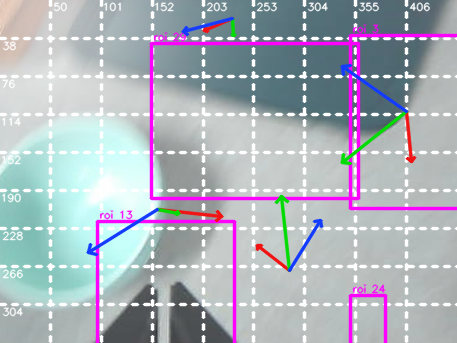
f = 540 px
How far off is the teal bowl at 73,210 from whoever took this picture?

0.385 m.

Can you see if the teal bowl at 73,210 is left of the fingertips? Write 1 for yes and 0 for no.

1

